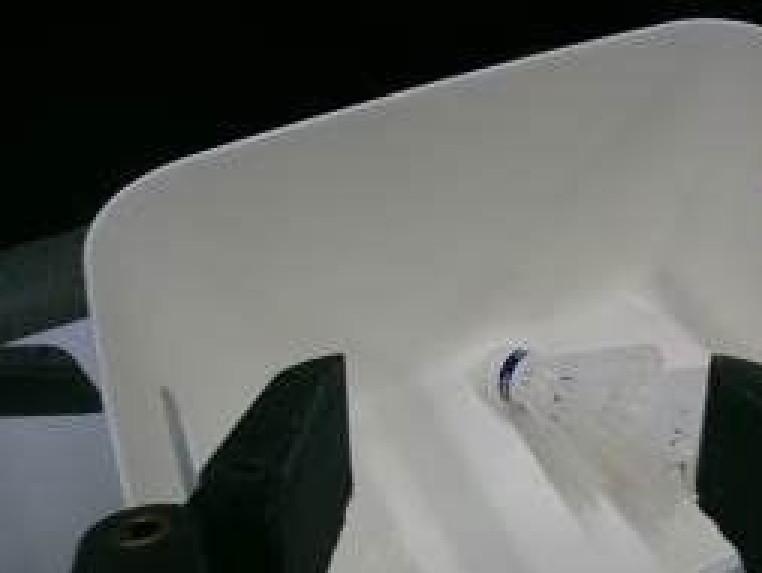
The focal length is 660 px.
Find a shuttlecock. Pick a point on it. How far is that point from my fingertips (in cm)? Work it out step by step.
Where the fingertips would meet: at (520, 399), depth ≈ 11.2 cm
Shuttlecock: at (612, 408), depth ≈ 27.1 cm
Forward = object depth − fingertip depth = 27.1 − 11.2 = 15.9 cm
Right of the fingertips ≈ 5.1 cm
Down from the fingertips ≈ 1.3 cm
Straight-line distance = √(forward² + right² + down²) = √(15.9² + 5.1² + 1.3²) = 16.7 cm
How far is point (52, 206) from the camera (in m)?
1.013
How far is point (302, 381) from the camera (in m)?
0.098
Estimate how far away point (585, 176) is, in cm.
29.5
